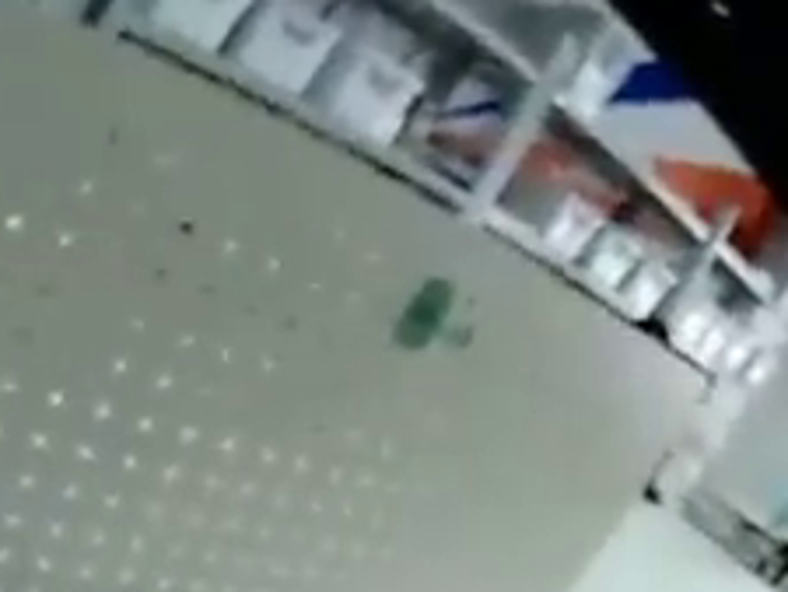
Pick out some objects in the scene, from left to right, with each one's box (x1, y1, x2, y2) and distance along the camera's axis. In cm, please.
1. white storage bin: [312, 46, 424, 144]; 225.3 cm
2. green plastic hook: [392, 277, 459, 350]; 42.8 cm
3. white storage bin: [543, 196, 606, 259]; 314.9 cm
4. white storage bin: [581, 224, 644, 294]; 324.6 cm
5. white storage bin: [620, 256, 679, 319]; 343.7 cm
6. white storage bin: [665, 298, 721, 361]; 421.3 cm

